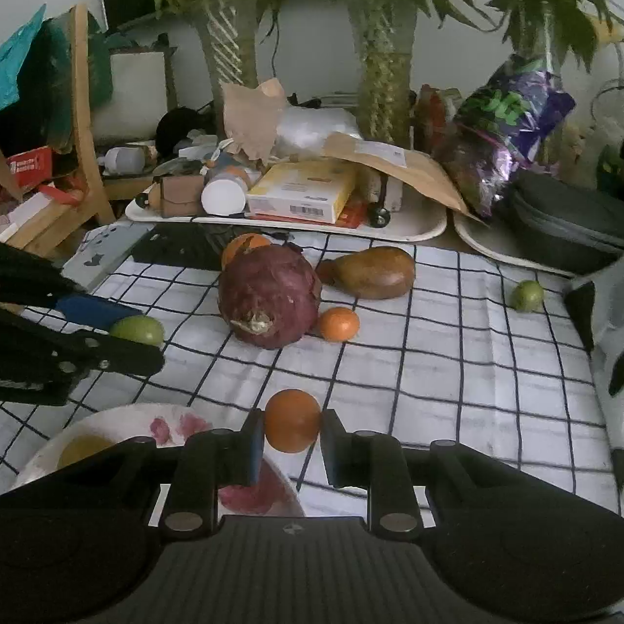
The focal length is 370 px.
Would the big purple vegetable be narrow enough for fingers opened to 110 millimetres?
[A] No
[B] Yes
B

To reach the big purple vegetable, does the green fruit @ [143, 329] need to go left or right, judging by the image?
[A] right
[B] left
A

